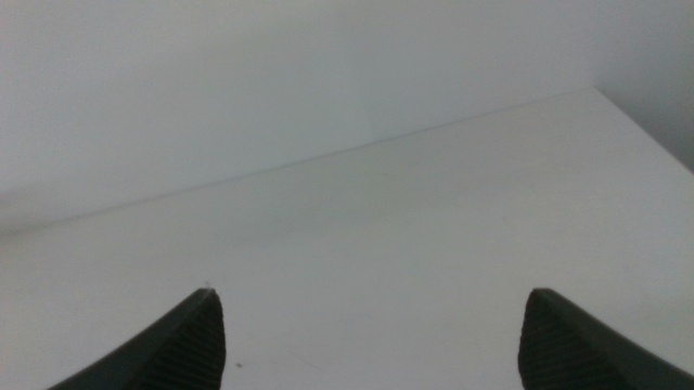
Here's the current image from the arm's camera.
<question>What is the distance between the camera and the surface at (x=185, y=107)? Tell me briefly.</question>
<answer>About 646 mm.</answer>
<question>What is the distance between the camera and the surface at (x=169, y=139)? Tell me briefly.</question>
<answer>About 673 mm.</answer>
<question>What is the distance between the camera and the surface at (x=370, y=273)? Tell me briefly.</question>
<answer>About 418 mm.</answer>
